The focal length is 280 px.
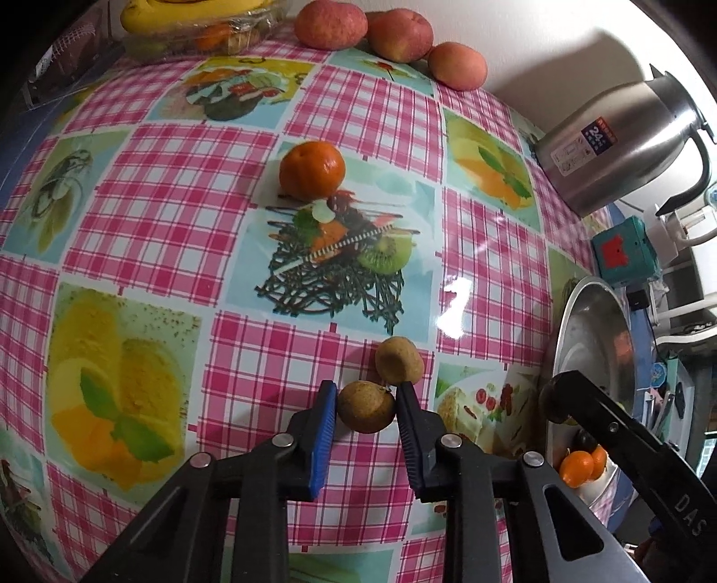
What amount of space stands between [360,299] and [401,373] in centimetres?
4.8

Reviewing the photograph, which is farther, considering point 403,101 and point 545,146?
point 545,146

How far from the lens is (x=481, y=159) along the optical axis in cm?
21.2

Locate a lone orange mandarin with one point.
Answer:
(313, 169)

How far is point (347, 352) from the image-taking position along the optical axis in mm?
144

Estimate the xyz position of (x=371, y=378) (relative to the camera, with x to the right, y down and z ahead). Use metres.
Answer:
(0.004, 0.034, 0.145)

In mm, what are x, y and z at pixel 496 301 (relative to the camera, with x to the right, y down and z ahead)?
(96, -11, 183)

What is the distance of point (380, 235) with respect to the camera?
16.3 cm

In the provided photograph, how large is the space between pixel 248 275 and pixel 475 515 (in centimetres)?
14.0

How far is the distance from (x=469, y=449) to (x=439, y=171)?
195 millimetres

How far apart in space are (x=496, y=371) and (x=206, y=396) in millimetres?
179

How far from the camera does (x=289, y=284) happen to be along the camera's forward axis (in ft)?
0.463

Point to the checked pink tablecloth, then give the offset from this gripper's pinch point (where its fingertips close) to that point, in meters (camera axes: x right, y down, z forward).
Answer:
[147,179], offset (-0.139, -0.123, -0.010)

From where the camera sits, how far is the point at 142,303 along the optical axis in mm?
112

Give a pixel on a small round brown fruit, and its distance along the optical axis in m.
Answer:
[365,406], 0.114 m

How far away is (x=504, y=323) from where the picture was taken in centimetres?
18.3

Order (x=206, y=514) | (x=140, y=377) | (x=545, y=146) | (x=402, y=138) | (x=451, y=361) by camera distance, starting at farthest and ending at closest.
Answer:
(x=545, y=146), (x=402, y=138), (x=451, y=361), (x=140, y=377), (x=206, y=514)

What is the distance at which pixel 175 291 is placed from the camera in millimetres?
120

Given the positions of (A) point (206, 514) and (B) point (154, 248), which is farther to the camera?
(B) point (154, 248)

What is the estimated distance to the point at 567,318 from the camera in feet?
0.538
